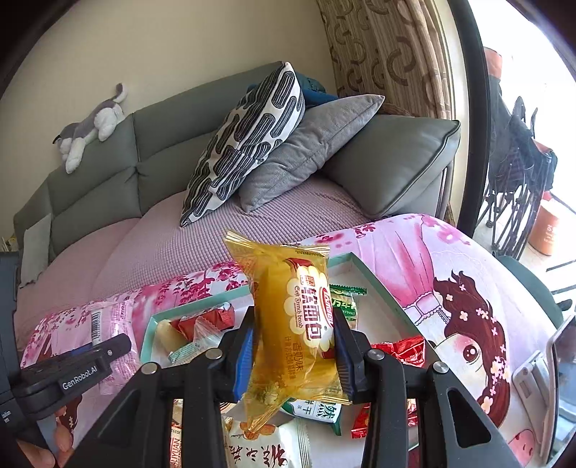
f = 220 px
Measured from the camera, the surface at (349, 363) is 7 cm away.
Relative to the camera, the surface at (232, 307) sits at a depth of 24 cm.
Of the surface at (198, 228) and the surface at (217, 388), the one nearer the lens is the surface at (217, 388).
